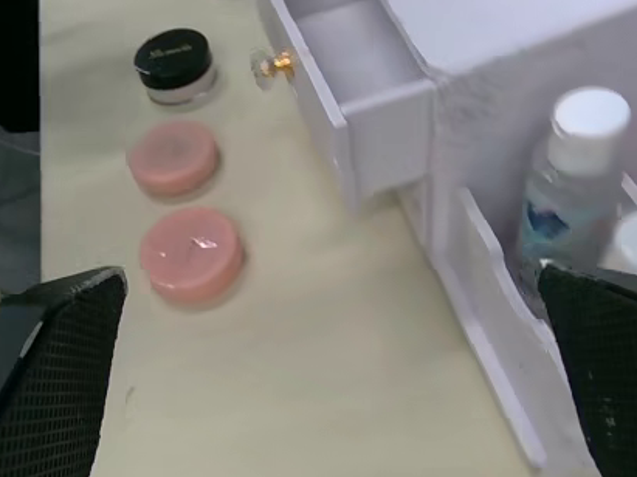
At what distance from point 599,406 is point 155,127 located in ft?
1.102

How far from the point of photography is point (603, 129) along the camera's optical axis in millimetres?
192

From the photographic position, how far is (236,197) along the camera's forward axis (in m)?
0.349

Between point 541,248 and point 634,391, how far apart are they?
167mm

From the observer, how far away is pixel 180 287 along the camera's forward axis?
1.001ft

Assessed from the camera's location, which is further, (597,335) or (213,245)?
(213,245)

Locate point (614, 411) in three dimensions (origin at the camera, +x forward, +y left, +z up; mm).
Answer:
(84, -40, -23)

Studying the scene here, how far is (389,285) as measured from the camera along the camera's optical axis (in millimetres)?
303

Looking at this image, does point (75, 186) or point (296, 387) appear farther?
point (75, 186)

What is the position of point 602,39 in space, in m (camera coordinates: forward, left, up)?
(0.216, -0.098, 0.069)

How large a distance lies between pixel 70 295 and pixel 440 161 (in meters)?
0.190

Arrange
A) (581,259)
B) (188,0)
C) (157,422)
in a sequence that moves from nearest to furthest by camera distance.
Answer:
(581,259), (157,422), (188,0)

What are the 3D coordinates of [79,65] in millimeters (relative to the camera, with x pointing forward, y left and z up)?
(439, 177, 128)

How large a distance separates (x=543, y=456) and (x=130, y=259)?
22.2cm

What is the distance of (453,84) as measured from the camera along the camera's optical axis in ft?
0.706

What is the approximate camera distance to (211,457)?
0.851ft

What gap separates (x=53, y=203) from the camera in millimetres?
359

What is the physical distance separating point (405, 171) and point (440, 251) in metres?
0.060

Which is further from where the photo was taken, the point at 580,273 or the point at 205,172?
the point at 205,172

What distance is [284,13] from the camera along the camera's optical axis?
0.265 meters

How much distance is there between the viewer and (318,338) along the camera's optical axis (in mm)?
289

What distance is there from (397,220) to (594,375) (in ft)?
0.782

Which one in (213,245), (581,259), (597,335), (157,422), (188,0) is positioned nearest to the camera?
(597,335)
